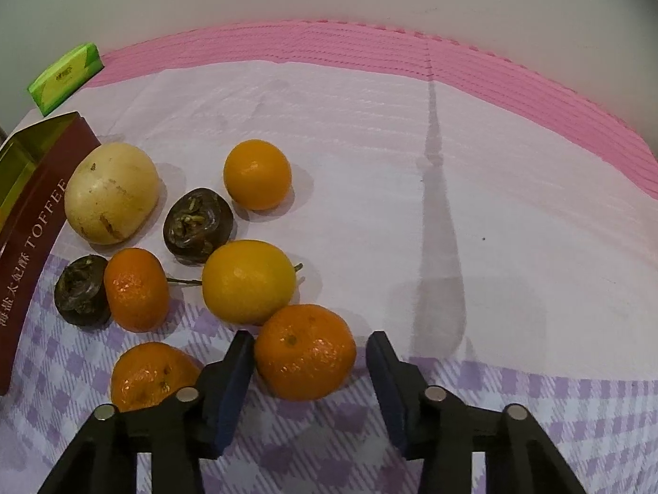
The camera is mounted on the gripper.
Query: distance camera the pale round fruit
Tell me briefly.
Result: Roughly 128 millimeters.
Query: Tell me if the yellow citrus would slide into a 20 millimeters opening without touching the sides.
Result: No
